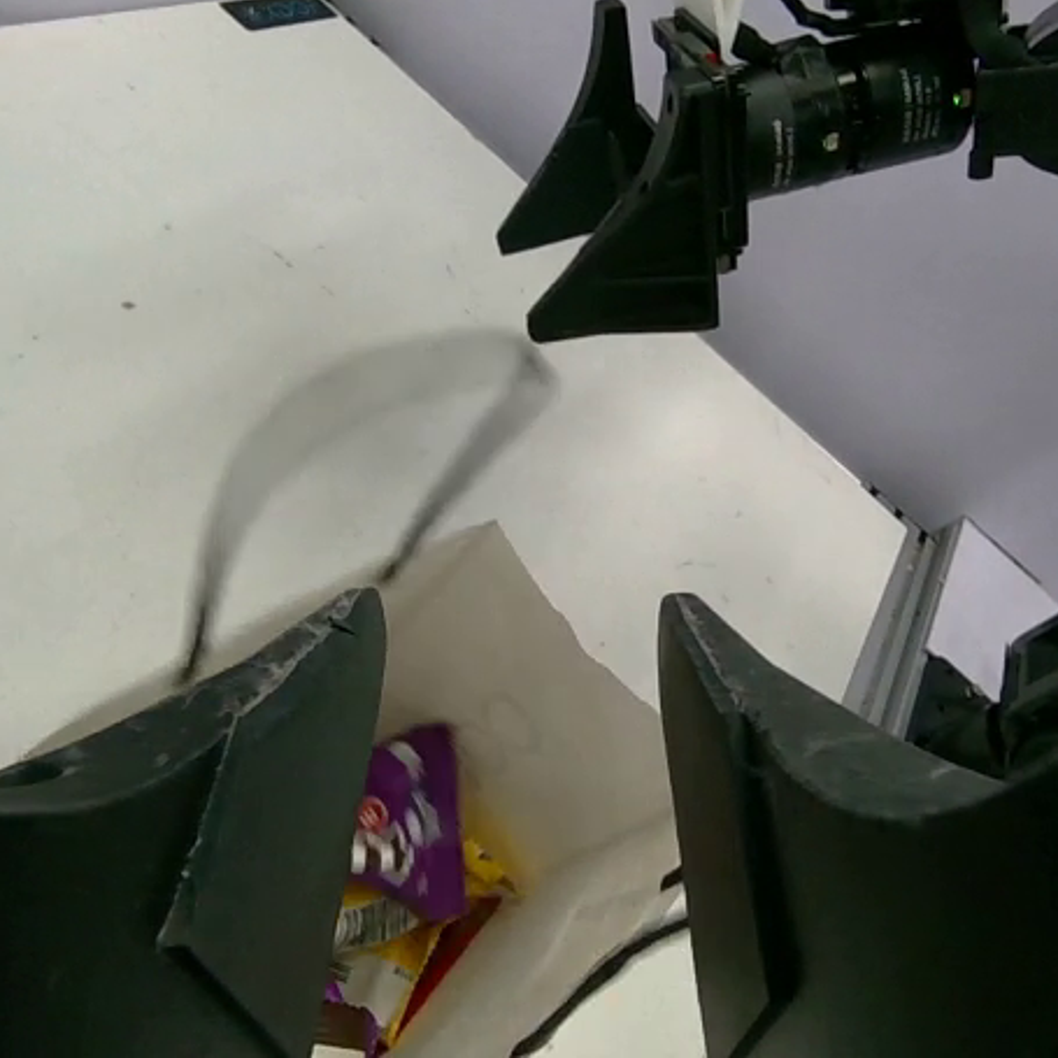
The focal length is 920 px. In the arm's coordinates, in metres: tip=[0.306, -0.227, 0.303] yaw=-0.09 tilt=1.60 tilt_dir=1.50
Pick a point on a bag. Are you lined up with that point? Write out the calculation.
Bag: at (522, 640)
Spot straight below the gripper: (177, 994)
Error right in the picture ≈ 0.043 m
Error up in the picture ≈ 0.058 m
Picture right, in the arm's axes = (cos(yaw), sin(yaw)) = (cos(-0.09), sin(-0.09)) = (0.996, -0.090)
Picture up, in the arm's axes = (-sin(yaw), cos(yaw)) = (0.090, 0.996)
Move = error right · picture right + error up · picture up = 0.043 · (0.996, -0.090) + 0.058 · (0.090, 0.996) = (0.048, 0.054) m
Target = tip + move = (0.306, -0.227) + (0.048, 0.054) = (0.354, -0.173) m
Length of the move = √(0.048² + 0.054²) = 0.072 m
Lined up (within 0.02 m)? 0.072 ≥ 0.02, so no
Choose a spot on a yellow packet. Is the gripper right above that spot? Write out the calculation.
Yellow packet: at (424, 945)
Spot straight below the gripper: (177, 994)
Error right in the picture ≈ 0.065 m
Error up in the picture ≈ 0.007 m
Picture right, in the arm's axes = (cos(yaw), sin(yaw)) = (cos(-0.09), sin(-0.09)) = (0.996, -0.090)
Picture up, in the arm's axes = (-sin(yaw), cos(yaw)) = (0.090, 0.996)
Move = error right · picture right + error up · picture up = 0.065 · (0.996, -0.090) + 0.007 · (0.090, 0.996) = (0.065, 0.001) m
Target = tip + move = (0.306, -0.227) + (0.065, 0.001) = (0.371, -0.226) m
Length of the move = √(0.065² + 0.001²) = 0.065 m
Lined up (within 0.02 m)? 0.065 ≥ 0.02, so no
